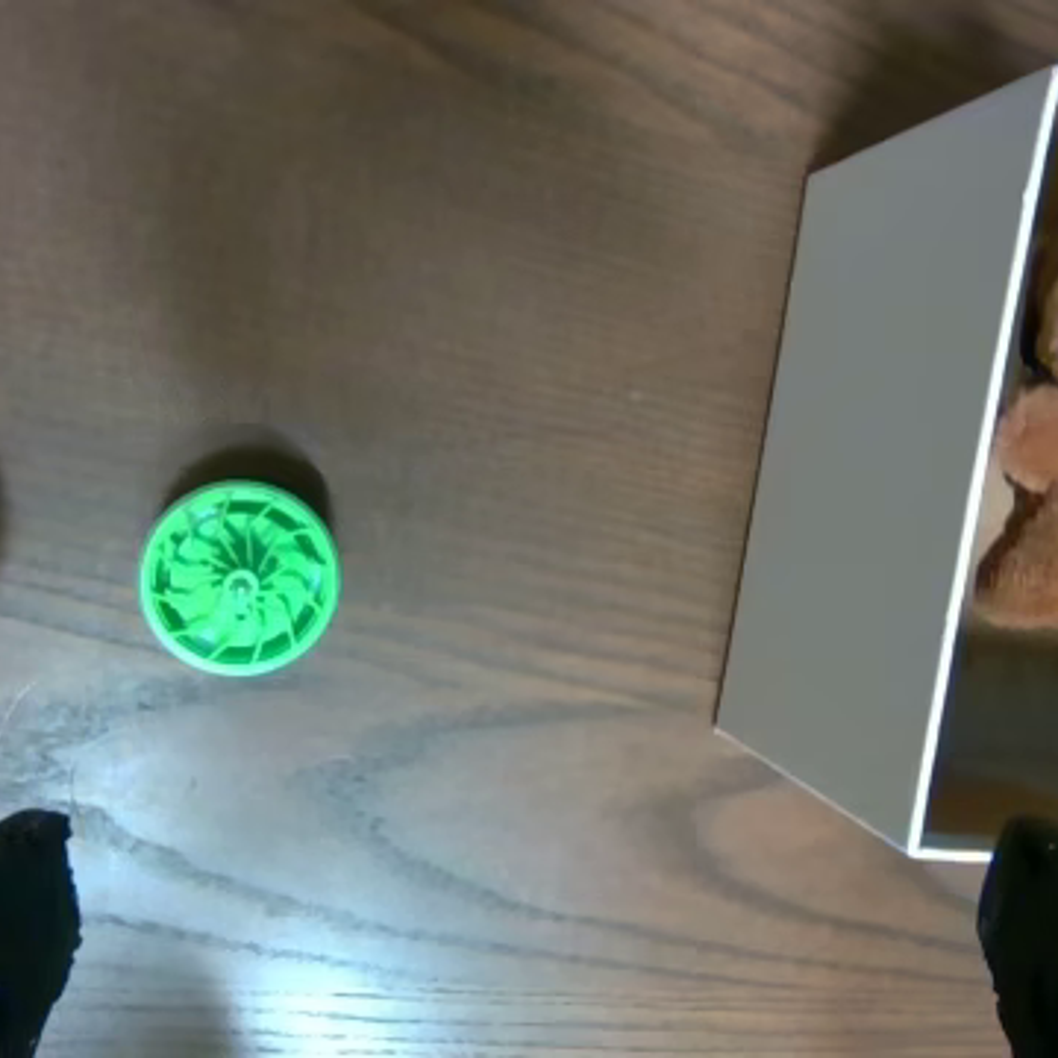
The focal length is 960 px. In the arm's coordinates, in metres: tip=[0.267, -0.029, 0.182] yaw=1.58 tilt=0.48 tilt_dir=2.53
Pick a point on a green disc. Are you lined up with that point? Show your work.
Green disc: at (236, 577)
Going straight down, the gripper lands at: (328, 611)
Gap right in the picture ≈ -0.024 m
Gap up in the picture ≈ 0.010 m
Picture right, in the arm's axes = (cos(yaw), sin(yaw)) = (cos(1.58), sin(1.58)) = (-0.009, 1.000)
Picture up, in the arm's axes = (-sin(yaw), cos(yaw)) = (-1.000, -0.009)
Move = gap right × picture right + gap up × picture up = -0.024 × (-0.009, 1.000) + 0.010 × (-1.000, -0.009) = (-0.010, -0.024) m
Goal = tip + move = (0.267, -0.029) + (-0.010, -0.024) = (0.257, -0.053) m
Length of the move = √((-0.010)² + (-0.024)²) = 0.026 m
Lined up (within 0.02 m)? 0.026 ≥ 0.02, so no
